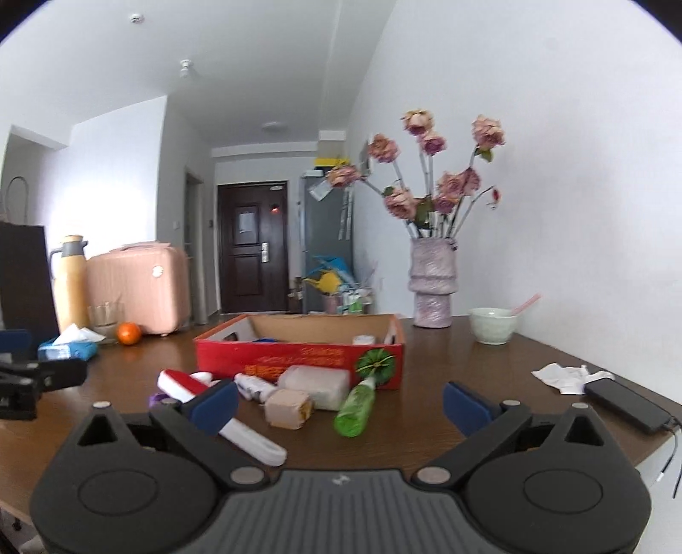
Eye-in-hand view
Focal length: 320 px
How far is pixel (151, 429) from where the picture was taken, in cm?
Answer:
7.2 centimetres
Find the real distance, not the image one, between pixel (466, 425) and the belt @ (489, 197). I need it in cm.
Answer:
not in view
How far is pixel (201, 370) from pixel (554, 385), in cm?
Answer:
57.5 centimetres
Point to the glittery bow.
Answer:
glittery bow not visible
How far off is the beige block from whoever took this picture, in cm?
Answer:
34.9 centimetres
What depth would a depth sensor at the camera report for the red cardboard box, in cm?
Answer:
46.1 centimetres
